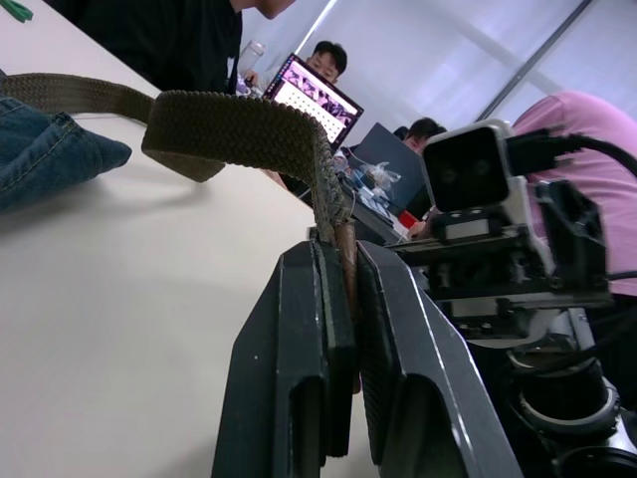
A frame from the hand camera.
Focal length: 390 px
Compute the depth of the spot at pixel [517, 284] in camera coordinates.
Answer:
16.3cm
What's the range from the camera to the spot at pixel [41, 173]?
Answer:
18.1cm
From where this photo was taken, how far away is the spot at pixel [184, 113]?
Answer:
13.8cm
